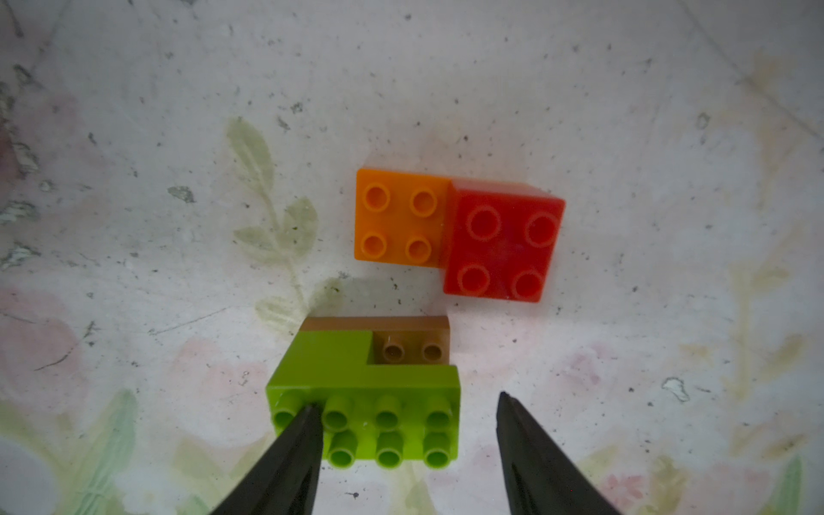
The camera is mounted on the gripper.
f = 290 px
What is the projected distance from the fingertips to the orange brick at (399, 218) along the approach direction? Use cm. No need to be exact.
roughly 3 centimetres

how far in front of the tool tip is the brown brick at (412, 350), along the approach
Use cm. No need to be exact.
roughly 3 centimetres

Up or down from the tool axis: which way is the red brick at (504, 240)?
up

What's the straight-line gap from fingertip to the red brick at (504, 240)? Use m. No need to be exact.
roughly 0.06 metres

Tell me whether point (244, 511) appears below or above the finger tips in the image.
below

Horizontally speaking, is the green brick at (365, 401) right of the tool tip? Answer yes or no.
no

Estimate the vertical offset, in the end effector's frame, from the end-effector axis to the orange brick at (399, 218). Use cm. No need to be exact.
up by 5 centimetres

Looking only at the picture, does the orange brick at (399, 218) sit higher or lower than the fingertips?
higher

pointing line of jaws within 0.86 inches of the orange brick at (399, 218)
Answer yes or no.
no

